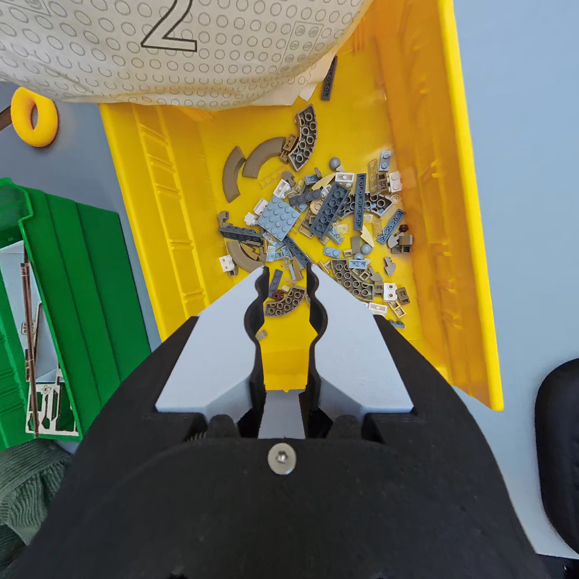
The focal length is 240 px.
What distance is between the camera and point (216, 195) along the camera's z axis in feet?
0.867

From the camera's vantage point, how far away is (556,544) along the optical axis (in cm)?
22.2

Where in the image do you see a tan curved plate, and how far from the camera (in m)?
(286, 302), 0.251 m

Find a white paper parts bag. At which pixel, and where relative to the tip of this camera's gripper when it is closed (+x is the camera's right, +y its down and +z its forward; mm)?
(156, 50), offset (-71, -114, -22)

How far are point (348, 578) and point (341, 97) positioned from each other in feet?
0.919

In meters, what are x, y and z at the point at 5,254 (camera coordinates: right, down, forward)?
(-0.386, -0.048, 0.329)

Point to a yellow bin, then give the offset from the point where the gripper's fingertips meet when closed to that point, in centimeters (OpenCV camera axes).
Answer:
[175,194], offset (-10.1, -7.0, 6.3)

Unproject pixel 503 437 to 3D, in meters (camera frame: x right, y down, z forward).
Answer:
(0.196, 0.135, 0.222)

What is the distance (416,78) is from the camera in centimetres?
14.5

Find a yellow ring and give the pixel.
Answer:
(33,117)

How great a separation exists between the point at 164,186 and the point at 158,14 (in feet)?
0.357

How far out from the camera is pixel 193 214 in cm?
23.2

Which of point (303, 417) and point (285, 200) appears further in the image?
point (303, 417)

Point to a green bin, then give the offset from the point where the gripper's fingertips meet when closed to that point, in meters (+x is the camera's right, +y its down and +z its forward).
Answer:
(78,297), offset (-0.208, 0.023, 0.087)

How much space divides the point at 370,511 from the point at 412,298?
0.682 ft

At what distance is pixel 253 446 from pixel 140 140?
0.234 m

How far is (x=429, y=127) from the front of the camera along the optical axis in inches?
5.55

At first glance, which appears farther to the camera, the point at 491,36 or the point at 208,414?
the point at 491,36

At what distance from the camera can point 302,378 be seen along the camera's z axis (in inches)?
8.59

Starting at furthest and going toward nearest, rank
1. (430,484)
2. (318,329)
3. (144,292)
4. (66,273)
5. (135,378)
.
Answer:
(144,292)
(66,273)
(318,329)
(135,378)
(430,484)

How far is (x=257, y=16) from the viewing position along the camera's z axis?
12.6 cm

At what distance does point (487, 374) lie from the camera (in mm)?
130
